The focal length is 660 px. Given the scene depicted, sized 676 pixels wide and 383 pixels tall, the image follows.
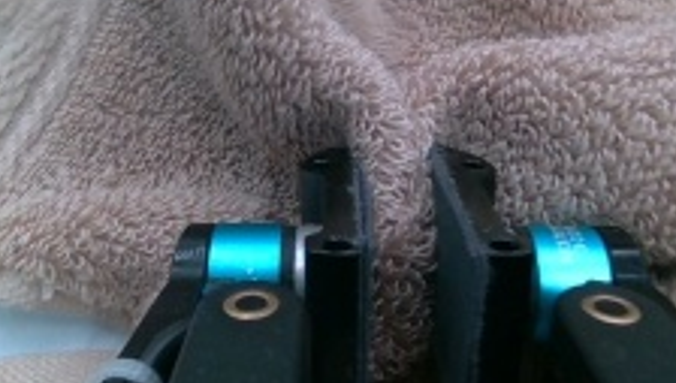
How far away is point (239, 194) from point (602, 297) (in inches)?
3.29

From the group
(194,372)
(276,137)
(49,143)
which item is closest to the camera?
(194,372)

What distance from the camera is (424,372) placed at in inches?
4.09

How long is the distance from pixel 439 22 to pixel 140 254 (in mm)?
89

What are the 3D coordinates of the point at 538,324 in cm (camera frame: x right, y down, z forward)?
(2.4, 1.6, 7.9)

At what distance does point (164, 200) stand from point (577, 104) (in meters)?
0.083

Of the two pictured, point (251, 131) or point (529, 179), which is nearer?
point (529, 179)

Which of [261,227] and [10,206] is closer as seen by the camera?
[261,227]

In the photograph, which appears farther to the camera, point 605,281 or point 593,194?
point 593,194

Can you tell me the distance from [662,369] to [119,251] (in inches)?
3.80

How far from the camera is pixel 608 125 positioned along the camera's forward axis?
0.339 ft

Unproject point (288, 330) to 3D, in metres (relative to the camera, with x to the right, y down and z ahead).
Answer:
(-0.005, 0.014, 0.068)

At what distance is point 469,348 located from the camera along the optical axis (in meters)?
0.083

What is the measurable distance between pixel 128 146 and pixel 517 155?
0.090m

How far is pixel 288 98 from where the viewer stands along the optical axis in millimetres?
122

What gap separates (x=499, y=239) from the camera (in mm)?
82

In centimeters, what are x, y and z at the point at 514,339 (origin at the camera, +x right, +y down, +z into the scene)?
(2.2, 1.8, 8.2)

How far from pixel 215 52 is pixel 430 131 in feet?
0.153

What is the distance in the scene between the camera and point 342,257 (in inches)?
3.19

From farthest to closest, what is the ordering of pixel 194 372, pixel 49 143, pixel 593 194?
pixel 49 143
pixel 593 194
pixel 194 372

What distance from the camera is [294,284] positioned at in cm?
8.2

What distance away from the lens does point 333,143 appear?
0.122 m

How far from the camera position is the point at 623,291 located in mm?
76
